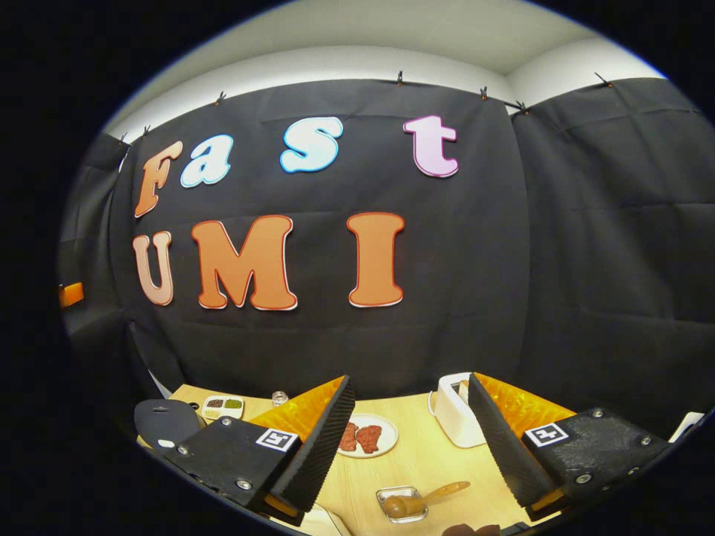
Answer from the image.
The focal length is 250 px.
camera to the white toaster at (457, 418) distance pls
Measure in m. Close to 0.373 metres.
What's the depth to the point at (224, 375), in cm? Its depth is about 69.8 centimetres.
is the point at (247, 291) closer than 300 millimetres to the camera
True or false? False
